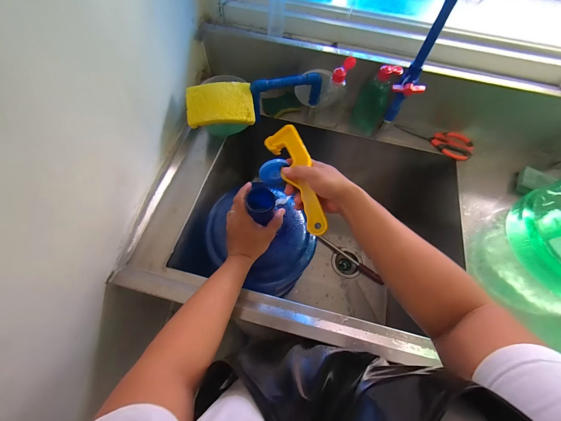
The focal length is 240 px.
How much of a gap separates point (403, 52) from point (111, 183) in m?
0.717

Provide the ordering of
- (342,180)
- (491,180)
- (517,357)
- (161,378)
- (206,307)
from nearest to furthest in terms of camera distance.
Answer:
(517,357) < (161,378) < (206,307) < (342,180) < (491,180)

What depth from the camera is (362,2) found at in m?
0.682

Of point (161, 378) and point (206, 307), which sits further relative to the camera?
point (206, 307)

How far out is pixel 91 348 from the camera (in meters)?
0.431

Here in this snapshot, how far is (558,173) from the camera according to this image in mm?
648

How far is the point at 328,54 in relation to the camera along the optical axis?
1.906 feet

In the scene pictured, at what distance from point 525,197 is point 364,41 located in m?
0.519

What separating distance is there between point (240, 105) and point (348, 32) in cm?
33.5

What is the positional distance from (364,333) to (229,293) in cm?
25.4

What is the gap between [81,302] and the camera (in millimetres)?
399

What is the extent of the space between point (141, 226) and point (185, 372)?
1.116ft

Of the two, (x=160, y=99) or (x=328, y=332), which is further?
(x=160, y=99)

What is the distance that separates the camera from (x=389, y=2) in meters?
0.663

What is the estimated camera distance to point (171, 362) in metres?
0.267

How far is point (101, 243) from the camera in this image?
424 millimetres

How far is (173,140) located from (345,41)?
50.0 centimetres

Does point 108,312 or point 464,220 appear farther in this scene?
point 464,220

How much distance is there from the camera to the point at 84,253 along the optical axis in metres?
0.390

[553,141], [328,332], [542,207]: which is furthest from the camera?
[553,141]

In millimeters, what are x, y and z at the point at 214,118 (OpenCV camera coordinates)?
(-148, -205, 547)

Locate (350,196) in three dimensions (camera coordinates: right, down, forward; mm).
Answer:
(105, -21, 367)

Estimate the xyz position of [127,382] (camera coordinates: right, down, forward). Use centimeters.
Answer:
(-15.8, 17.7, 25.2)
